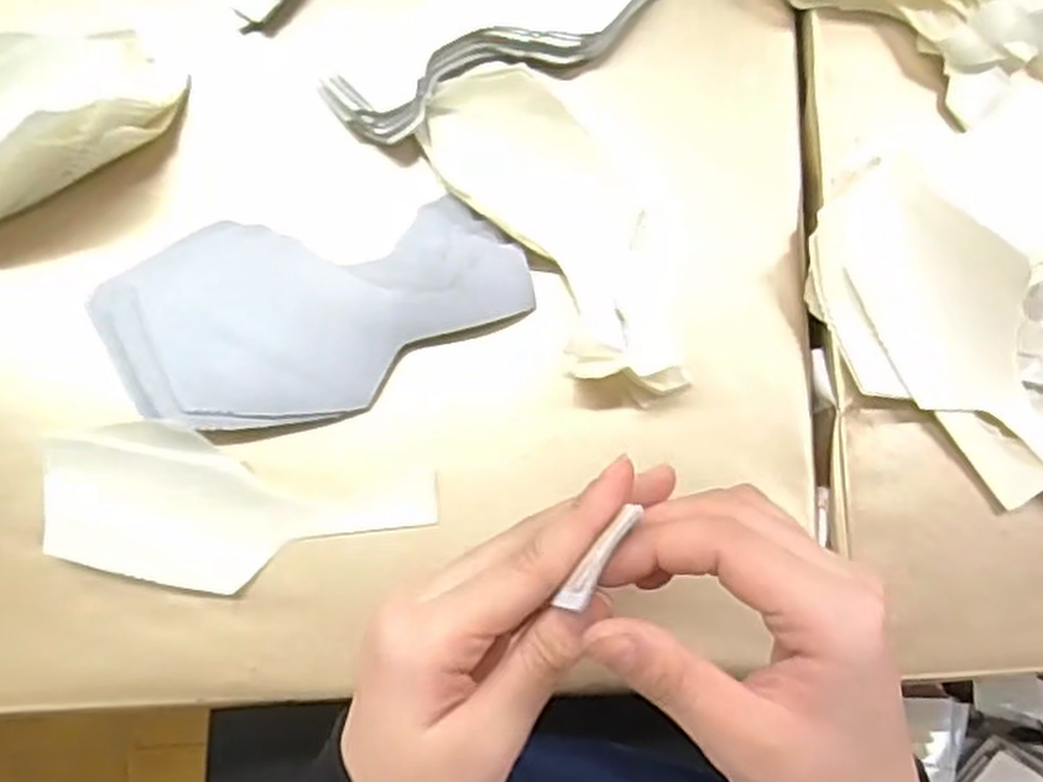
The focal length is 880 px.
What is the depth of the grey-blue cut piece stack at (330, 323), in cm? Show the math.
Endpoints: (99, 338), (533, 287)
Physical span ≈ 21.1 cm
Span in pixels = √((533 - 99)² + (338 - 287)²) = 437 px
Depth = focal length · physical span / span in pixels = 880 · 21.1 / 437 = 42.5 cm
